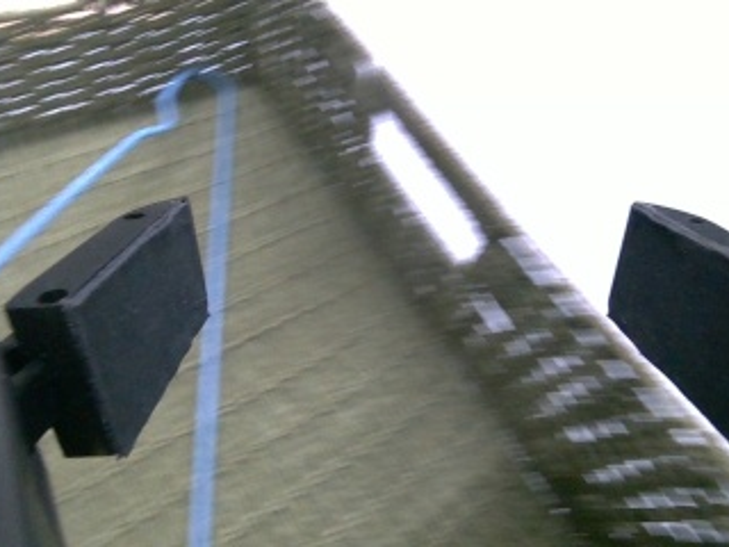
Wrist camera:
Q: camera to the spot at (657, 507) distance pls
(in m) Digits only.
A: 0.184
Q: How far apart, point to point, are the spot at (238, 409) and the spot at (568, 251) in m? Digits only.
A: 0.237
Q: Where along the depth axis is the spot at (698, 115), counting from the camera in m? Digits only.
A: 0.453
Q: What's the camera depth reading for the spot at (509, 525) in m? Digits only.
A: 0.233
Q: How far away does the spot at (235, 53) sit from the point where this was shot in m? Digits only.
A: 0.340
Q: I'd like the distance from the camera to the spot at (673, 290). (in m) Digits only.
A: 0.081
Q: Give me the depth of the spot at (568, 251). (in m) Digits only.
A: 0.336
